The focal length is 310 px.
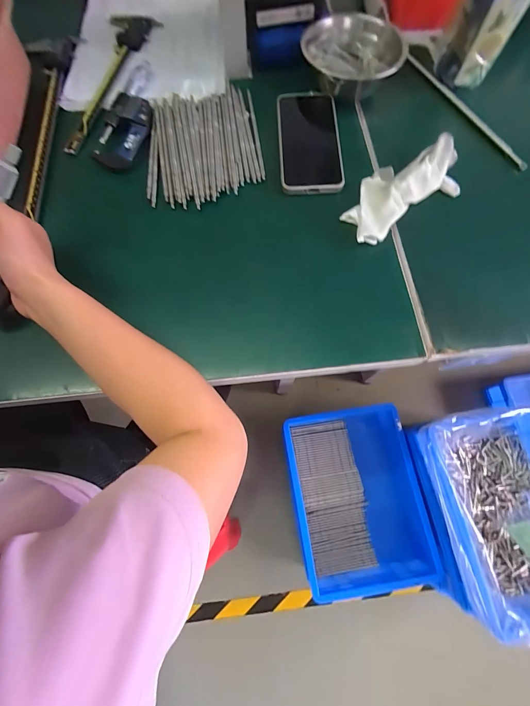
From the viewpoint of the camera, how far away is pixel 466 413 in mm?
713

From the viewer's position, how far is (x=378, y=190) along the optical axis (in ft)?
1.17

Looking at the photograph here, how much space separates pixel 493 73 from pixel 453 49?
0.11 metres

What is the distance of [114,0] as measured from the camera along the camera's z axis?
0.46m

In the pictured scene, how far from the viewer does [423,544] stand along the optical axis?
778 mm

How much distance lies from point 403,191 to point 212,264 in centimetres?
23.5

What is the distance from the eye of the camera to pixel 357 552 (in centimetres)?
79.3

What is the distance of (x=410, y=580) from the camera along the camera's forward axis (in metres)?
0.69

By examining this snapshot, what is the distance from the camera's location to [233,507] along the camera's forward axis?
100.9cm

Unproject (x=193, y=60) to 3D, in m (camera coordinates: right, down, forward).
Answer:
(-0.097, -0.397, 0.415)

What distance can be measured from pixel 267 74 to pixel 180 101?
12.9 cm

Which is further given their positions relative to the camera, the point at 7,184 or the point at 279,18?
the point at 279,18

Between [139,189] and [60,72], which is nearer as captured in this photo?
[139,189]

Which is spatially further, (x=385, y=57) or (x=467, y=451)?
(x=467, y=451)

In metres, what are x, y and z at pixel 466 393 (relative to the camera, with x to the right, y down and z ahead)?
(0.656, 0.133, 0.995)

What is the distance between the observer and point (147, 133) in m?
0.38

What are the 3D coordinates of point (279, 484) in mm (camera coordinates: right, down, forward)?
(48, 447, 1039)

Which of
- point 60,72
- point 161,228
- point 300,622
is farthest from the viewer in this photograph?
point 300,622

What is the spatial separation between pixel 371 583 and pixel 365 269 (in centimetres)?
72.3

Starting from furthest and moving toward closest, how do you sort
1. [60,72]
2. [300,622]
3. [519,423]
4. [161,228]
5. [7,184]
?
[300,622] → [519,423] → [60,72] → [161,228] → [7,184]

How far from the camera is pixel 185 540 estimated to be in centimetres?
16.1

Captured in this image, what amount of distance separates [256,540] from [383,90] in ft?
3.54

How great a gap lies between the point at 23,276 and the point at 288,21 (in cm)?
44.8
